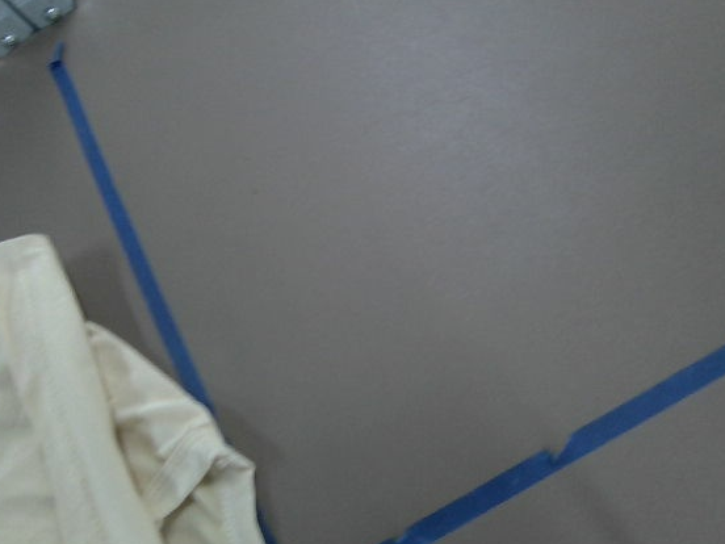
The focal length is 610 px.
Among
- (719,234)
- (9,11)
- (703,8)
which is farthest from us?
(9,11)

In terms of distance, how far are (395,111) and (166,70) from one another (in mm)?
147

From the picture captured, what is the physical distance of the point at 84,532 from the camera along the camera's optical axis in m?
0.265

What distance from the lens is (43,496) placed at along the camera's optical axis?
0.286m

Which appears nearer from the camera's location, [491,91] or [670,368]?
[670,368]

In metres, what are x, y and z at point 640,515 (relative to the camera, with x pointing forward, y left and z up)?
(0.238, -0.109, -0.096)

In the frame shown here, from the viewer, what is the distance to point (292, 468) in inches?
10.79

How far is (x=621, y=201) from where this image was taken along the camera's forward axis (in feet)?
0.922

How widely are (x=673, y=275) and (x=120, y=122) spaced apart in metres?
0.309

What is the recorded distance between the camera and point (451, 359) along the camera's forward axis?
0.901ft

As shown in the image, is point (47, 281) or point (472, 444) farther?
point (47, 281)

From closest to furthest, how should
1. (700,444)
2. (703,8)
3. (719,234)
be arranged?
(700,444) < (719,234) < (703,8)

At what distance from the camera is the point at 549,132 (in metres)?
0.300

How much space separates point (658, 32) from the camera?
30.4 centimetres

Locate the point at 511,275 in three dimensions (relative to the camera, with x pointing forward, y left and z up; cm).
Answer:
(28.1, -6.9, -0.2)

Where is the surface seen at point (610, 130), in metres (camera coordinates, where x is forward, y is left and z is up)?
(0.293, -0.119, 0.068)

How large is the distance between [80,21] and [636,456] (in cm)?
40.5

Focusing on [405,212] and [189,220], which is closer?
[405,212]

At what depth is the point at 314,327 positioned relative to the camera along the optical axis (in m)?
0.294

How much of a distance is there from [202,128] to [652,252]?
0.244m

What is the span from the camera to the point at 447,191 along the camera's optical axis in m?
0.302

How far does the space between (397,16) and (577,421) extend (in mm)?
235

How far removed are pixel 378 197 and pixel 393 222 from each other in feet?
0.053
